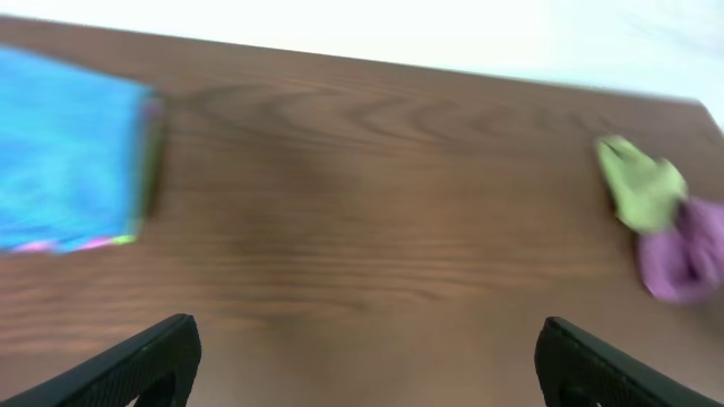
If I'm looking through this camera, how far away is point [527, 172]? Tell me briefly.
The distance between the lens and point [527, 172] is 561 mm.

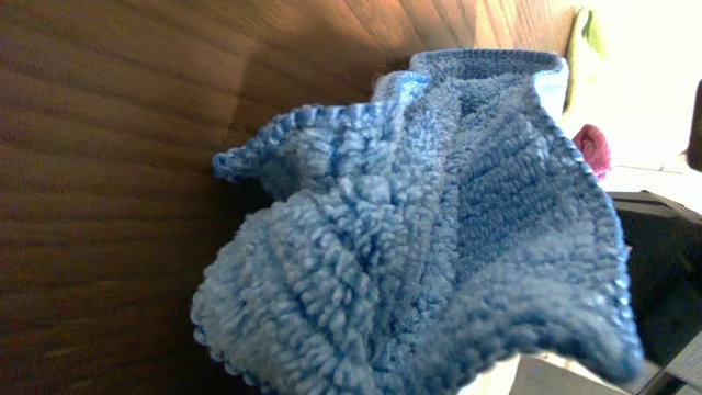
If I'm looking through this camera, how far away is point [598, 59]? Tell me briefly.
The distance between the lens and point [598, 59] is 465 mm.

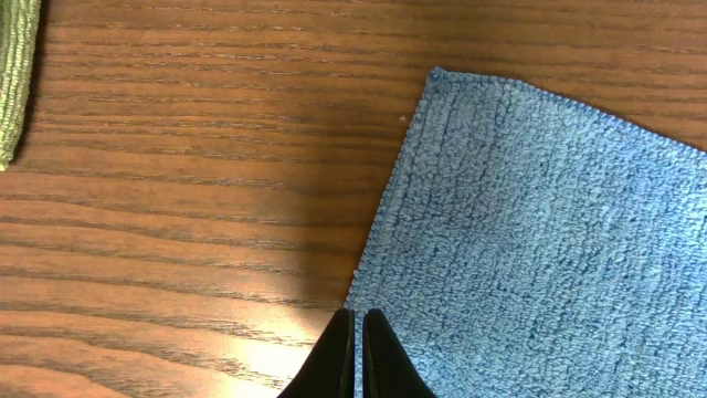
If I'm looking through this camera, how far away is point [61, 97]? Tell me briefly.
The distance between the lens and point [61, 97] is 132 mm.

